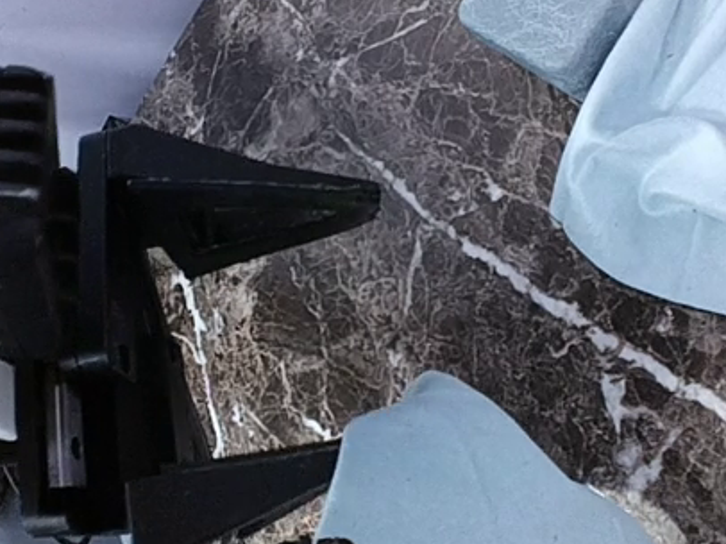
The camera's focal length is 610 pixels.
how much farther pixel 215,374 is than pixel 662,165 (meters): 0.166
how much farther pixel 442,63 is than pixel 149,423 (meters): 0.128
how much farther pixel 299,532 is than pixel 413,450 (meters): 0.152
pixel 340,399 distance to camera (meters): 0.282
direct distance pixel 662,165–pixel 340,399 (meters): 0.173
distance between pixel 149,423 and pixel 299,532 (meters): 0.157
